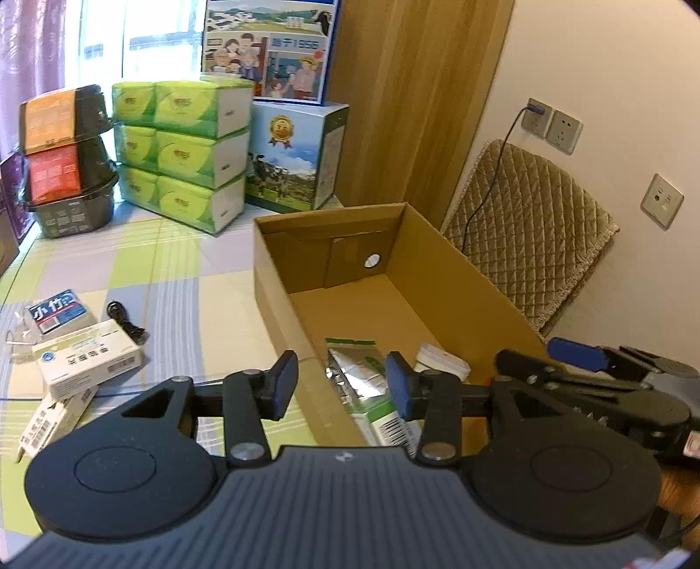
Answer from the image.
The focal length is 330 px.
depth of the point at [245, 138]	480 millimeters
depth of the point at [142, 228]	498 millimeters
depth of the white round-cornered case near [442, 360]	337 millimeters
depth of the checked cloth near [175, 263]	455 millimeters
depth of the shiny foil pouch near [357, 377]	323 millimeters
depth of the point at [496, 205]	760 millimeters
